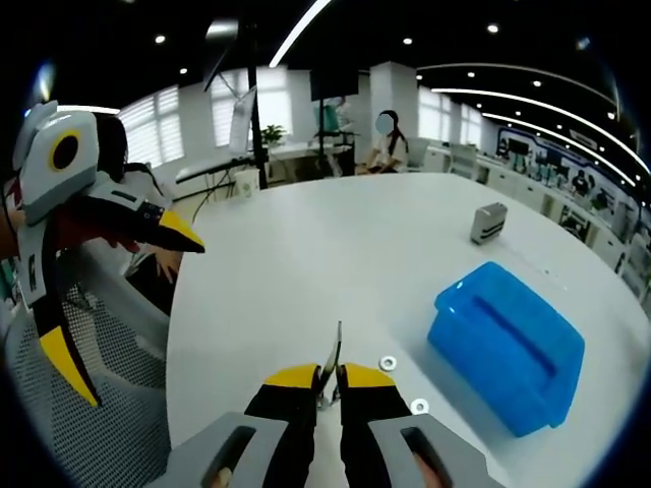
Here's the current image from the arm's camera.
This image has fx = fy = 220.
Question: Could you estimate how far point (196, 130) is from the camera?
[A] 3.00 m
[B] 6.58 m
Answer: [A] 3.00 m

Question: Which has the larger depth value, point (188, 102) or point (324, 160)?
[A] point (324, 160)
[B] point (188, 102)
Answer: [B] point (188, 102)

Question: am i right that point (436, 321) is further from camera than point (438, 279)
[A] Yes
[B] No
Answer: [B] No

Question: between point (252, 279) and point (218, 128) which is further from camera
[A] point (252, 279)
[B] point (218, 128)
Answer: [B] point (218, 128)

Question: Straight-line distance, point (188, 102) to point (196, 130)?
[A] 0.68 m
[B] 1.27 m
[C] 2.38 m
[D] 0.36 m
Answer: [A] 0.68 m

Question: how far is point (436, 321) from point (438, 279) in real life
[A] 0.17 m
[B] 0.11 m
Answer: [B] 0.11 m

